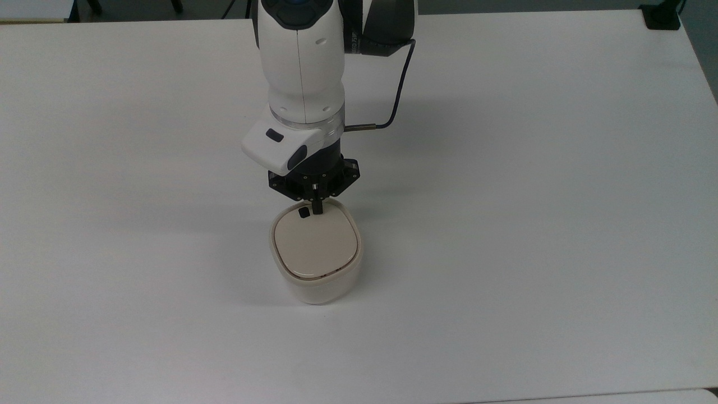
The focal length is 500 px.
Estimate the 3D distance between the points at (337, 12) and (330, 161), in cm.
19.9
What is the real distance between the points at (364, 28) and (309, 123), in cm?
12.0
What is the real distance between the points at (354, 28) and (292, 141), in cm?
14.1
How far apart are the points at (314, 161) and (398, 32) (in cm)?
18.0
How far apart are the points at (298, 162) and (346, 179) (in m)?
0.138
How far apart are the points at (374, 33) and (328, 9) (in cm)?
9.8
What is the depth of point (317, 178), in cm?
68.7
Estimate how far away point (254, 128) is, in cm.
56.9
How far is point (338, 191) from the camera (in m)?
0.717
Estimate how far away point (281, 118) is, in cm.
55.6
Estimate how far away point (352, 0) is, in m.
0.536
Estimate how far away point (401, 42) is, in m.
0.576
